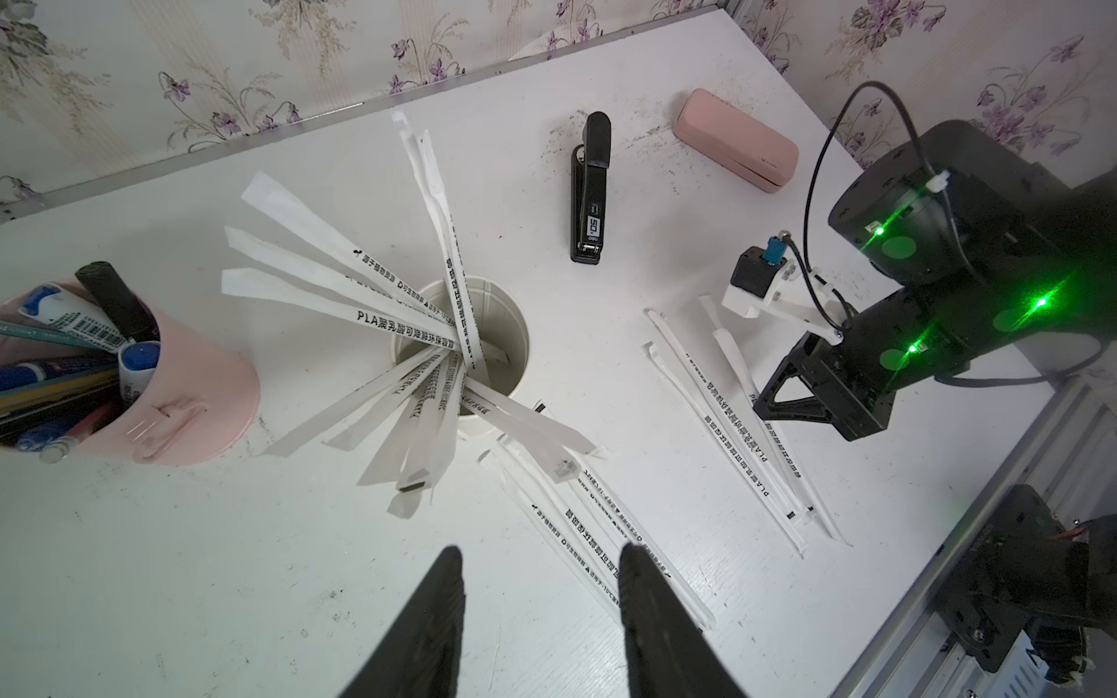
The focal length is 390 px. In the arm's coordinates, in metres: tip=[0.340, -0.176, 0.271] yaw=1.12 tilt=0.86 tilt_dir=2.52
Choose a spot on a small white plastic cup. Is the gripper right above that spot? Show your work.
Small white plastic cup: pixel (509, 314)
Going straight down, the gripper lands at: (491, 525)
Error right in the image ≈ 0.001 m
Error up in the image ≈ 0.140 m
Image right, in the arm's axes = (cos(yaw), sin(yaw)) = (cos(1.12), sin(1.12)) = (0.436, 0.900)
Image up, in the arm's axes = (-sin(yaw), cos(yaw)) = (-0.900, 0.436)
Move = error right * image right + error up * image up = 0.001 * (0.436, 0.900) + 0.140 * (-0.900, 0.436) = (-0.126, 0.062) m
New position = tip + move = (0.340, -0.176) + (-0.126, 0.062) = (0.214, -0.114) m
Length of the move = sqrt((-0.126)^2 + 0.062^2) = 0.140 m
Lined up (within 0.02 m)? 0.140 >= 0.02, so no
